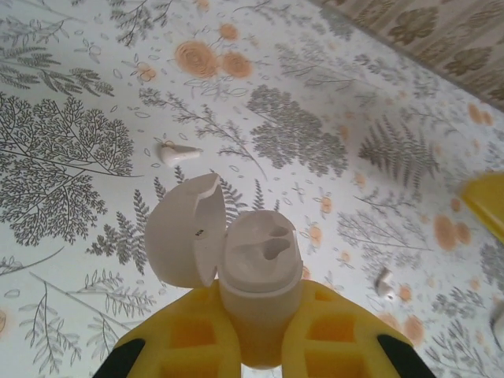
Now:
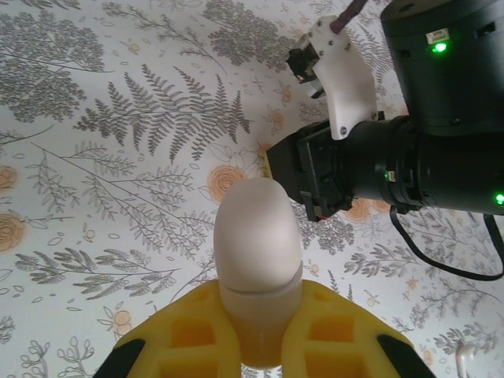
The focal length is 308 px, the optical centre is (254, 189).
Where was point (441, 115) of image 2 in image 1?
out of view
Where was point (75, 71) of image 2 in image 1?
[98, 175]
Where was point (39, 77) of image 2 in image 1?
[54, 184]
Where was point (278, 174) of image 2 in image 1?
hidden
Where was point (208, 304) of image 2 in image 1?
on the gripper
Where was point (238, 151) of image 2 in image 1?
hidden
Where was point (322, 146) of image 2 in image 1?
hidden
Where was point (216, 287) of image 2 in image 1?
on the gripper
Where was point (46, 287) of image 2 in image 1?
out of view
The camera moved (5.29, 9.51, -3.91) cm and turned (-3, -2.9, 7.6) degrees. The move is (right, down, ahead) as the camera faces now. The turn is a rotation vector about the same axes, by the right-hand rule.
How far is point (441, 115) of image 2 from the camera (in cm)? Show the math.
Same point in image 1: out of view, so can't triangulate
Depth by eye ≈ 14.4 cm
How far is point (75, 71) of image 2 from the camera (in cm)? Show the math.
Same point in image 1: (98, 175)
Lens distortion: small
With the camera's turn undone = (98, 175) rotated by (3, 2.9, -7.6) degrees = (115, 179)
Shift in y = 179 - 71 = 108 px
Pixels from centre = 179 - 189 = -10 px
Depth = (focal length * move down - pixels from centre * move ahead) / shift = (308 * 9.51 - (-10) * (-3.91)) / 108 = (2929.08 - 39.1) / 108 = 2889.98 / 108 = 26.8 cm
